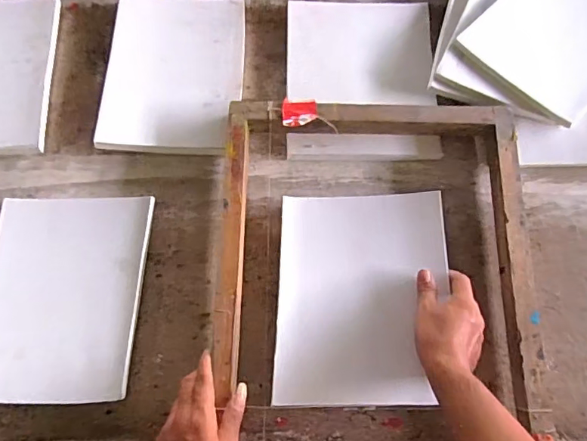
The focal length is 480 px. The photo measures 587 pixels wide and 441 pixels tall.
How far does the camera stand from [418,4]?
72.9 centimetres

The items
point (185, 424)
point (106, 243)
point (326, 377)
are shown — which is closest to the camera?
point (185, 424)

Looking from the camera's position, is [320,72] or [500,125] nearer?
[500,125]

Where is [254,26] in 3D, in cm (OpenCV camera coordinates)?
(-6.0, -30.6, 76.0)

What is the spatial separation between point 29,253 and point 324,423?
44.2 cm

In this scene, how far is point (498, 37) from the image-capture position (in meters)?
0.695

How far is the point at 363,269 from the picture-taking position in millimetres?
643

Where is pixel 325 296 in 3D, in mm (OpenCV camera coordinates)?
(42, 98, 631)

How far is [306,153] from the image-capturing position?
692mm

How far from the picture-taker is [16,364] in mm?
611

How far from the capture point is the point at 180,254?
67.1 centimetres

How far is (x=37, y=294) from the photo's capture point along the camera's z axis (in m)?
0.642

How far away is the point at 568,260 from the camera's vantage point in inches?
25.06

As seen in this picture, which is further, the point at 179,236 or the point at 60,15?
the point at 60,15

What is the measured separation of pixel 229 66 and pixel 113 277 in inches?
13.87

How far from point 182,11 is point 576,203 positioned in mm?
652

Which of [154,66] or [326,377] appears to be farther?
[154,66]

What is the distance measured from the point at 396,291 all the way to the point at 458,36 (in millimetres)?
389

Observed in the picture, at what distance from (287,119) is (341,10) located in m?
0.220

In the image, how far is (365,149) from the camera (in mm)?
684

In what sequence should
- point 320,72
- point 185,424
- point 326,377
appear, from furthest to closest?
point 320,72 → point 326,377 → point 185,424

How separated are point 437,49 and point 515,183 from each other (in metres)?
0.242

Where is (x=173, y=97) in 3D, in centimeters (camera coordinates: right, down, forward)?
(-17.4, -17.9, 70.9)
